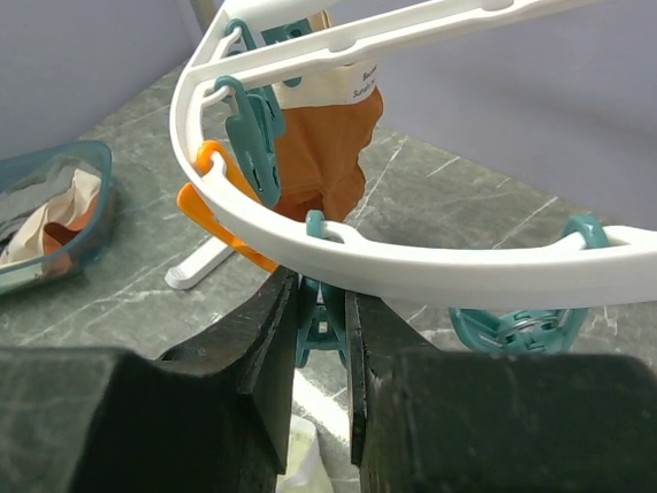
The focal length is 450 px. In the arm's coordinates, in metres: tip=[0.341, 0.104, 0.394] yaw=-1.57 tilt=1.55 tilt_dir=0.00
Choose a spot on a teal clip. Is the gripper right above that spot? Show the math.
Teal clip: pixel (326, 315)
Going straight down, the gripper lands at: (322, 270)
Offset right in the picture ≈ 0.002 m
Offset up in the picture ≈ -0.018 m
Picture right, in the arm's axes = (cos(yaw), sin(yaw)) = (cos(-1.57), sin(-1.57)) = (0.001, -1.000)
Picture up, in the arm's axes = (-sin(yaw), cos(yaw)) = (1.000, 0.001)
Move = offset right × picture right + offset up × picture up = 0.002 × (0.001, -1.000) + (-0.018) × (1.000, 0.001) = (-0.018, -0.002) m
New position = tip + move = (0.341, 0.104) + (-0.018, -0.002) = (0.323, 0.102) m
Length of the move = √((-0.018)² + (-0.002)²) = 0.018 m
Lined up (within 0.02 m)? 0.018 < 0.02, so yes
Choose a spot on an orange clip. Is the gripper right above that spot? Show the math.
Orange clip: pixel (190, 202)
Going straight down, the gripper lands at: (322, 270)
Offset right in the picture ≈ -0.049 m
Offset up in the picture ≈ 0.028 m
Picture right, in the arm's axes = (cos(yaw), sin(yaw)) = (cos(-1.57), sin(-1.57)) = (0.001, -1.000)
Picture up, in the arm's axes = (-sin(yaw), cos(yaw)) = (1.000, 0.001)
Move = offset right × picture right + offset up × picture up = -0.049 × (0.001, -1.000) + 0.028 × (1.000, 0.001) = (0.028, 0.049) m
New position = tip + move = (0.341, 0.104) + (0.028, 0.049) = (0.369, 0.153) m
Length of the move = √(0.028² + 0.049²) = 0.056 m
Lined up (within 0.02 m)? 0.056 ≥ 0.02, so no
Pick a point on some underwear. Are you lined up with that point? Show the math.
Underwear: pixel (326, 158)
Going straight down, the gripper lands at: (322, 270)
Offset right in the picture ≈ -0.012 m
Offset up in the picture ≈ 0.115 m
Picture right, in the arm's axes = (cos(yaw), sin(yaw)) = (cos(-1.57), sin(-1.57)) = (0.001, -1.000)
Picture up, in the arm's axes = (-sin(yaw), cos(yaw)) = (1.000, 0.001)
Move = offset right × picture right + offset up × picture up = -0.012 × (0.001, -1.000) + 0.115 × (1.000, 0.001) = (0.115, 0.012) m
New position = tip + move = (0.341, 0.104) + (0.115, 0.012) = (0.456, 0.116) m
Length of the move = √(0.115² + 0.012²) = 0.116 m
Lined up (within 0.02 m)? 0.116 ≥ 0.02, so no
